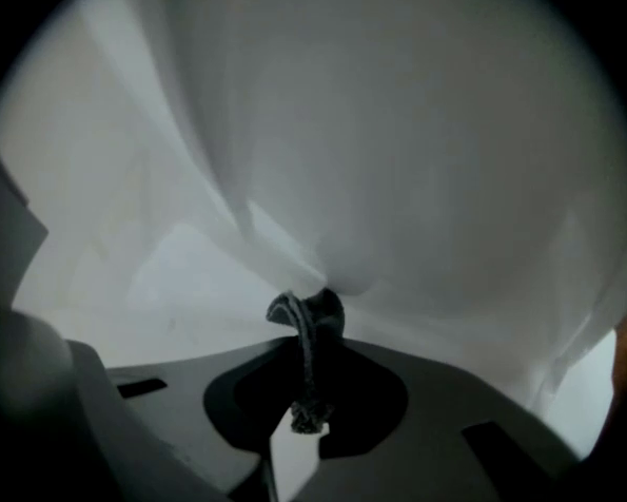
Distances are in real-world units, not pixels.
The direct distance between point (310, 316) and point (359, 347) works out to 4 cm.
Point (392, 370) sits 5 cm from the camera.
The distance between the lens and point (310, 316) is 10 cm.
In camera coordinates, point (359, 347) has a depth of 8 cm.
